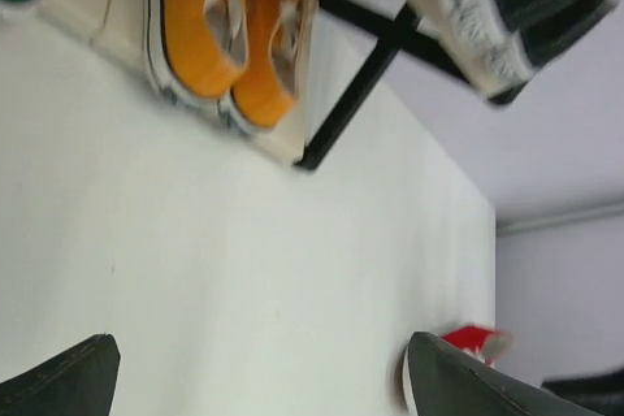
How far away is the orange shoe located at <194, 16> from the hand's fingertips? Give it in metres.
0.310 m
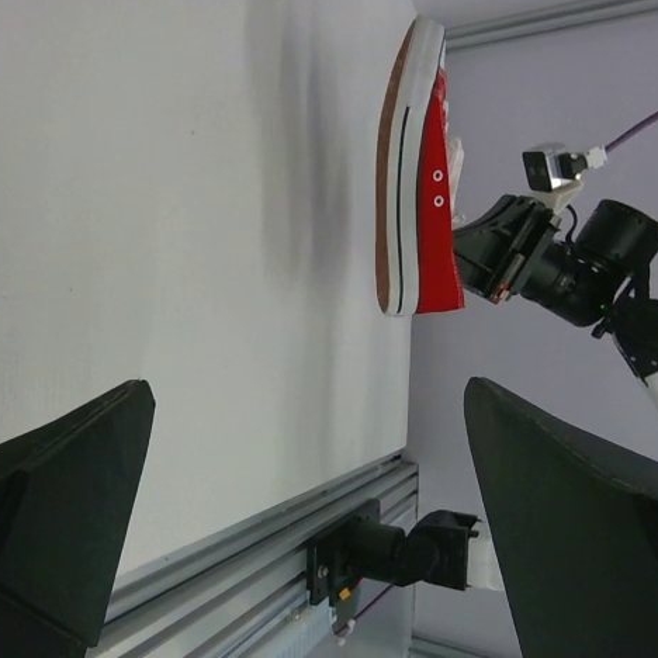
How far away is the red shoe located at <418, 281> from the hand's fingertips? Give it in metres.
0.335 m
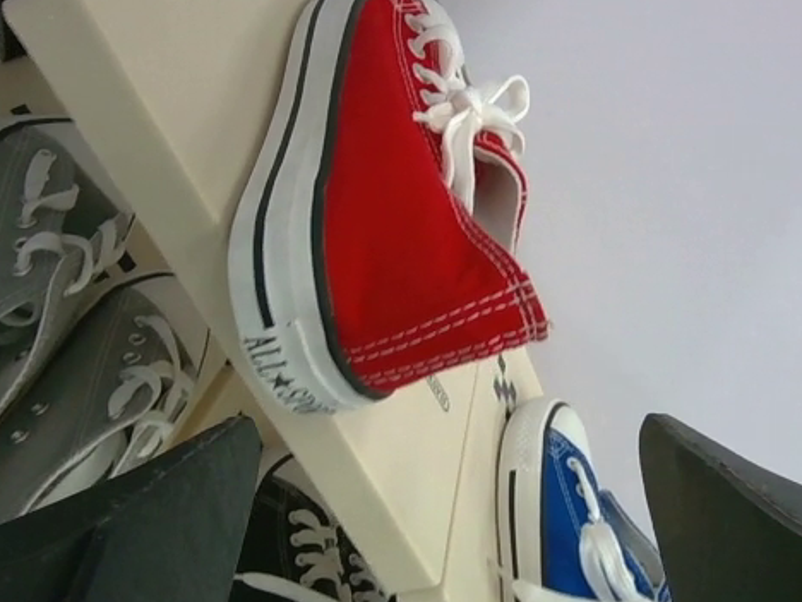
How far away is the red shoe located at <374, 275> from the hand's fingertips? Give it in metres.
0.042 m
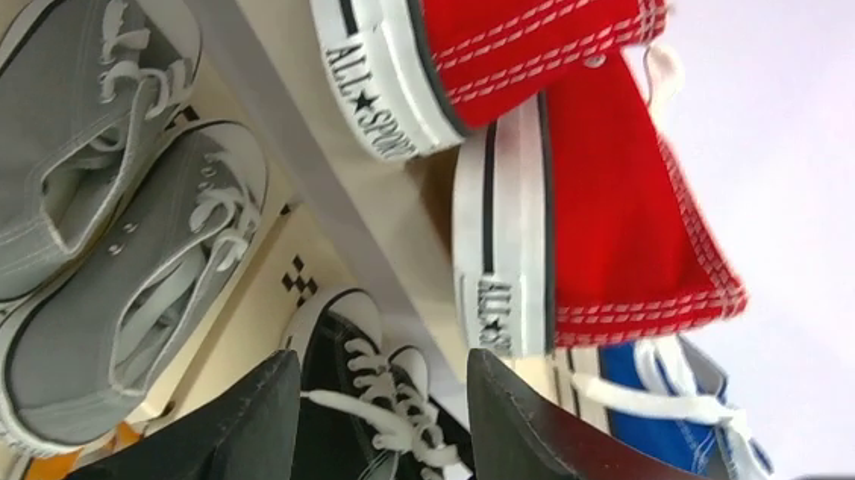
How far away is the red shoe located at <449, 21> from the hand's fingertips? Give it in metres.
0.083 m
